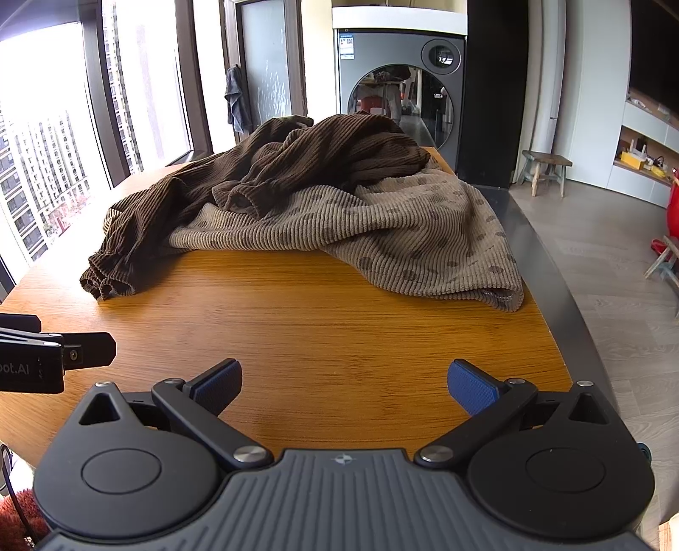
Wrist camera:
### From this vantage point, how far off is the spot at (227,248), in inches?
9.6

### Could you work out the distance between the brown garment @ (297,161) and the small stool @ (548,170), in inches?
73.1

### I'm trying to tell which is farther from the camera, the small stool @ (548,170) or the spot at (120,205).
small stool @ (548,170)

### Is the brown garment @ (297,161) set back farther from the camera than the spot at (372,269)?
yes

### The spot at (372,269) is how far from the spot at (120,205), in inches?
11.2

